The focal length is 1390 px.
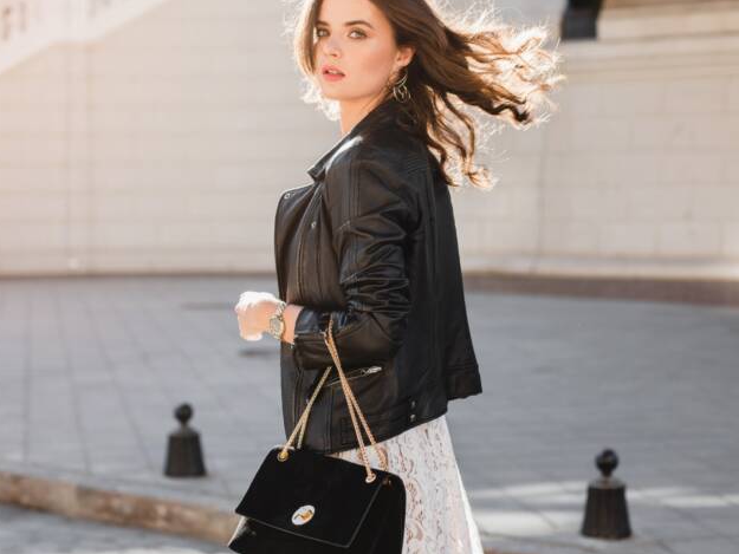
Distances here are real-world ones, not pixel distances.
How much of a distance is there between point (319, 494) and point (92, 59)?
58.9 ft

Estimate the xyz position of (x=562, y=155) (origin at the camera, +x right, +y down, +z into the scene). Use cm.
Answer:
(238, -150, 1710)

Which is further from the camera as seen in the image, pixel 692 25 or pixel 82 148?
pixel 82 148

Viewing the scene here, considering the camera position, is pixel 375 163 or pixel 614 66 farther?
pixel 614 66

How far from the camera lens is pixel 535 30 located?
136 inches

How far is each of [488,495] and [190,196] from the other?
1421cm

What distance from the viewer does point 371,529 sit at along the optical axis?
2.84 meters

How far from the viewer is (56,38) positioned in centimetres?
2000

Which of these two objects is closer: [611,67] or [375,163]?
[375,163]

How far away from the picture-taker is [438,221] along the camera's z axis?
120 inches

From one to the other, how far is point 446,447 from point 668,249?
44.4ft

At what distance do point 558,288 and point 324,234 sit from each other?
14.3 metres

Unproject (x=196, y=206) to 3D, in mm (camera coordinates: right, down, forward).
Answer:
(-2530, -1040, 20339)

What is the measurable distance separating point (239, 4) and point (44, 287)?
5.14 metres

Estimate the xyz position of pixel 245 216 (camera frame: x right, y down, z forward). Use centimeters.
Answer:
(-183, -89, 2043)

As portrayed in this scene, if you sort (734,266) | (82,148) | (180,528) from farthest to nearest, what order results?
(82,148)
(734,266)
(180,528)

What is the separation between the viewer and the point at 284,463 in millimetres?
3024

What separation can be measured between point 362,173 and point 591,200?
46.6 feet

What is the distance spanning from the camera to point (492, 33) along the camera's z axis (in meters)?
3.29

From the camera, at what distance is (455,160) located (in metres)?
3.18

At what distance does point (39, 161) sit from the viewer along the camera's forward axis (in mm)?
19926

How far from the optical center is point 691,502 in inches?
253

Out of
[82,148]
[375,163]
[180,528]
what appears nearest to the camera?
[375,163]
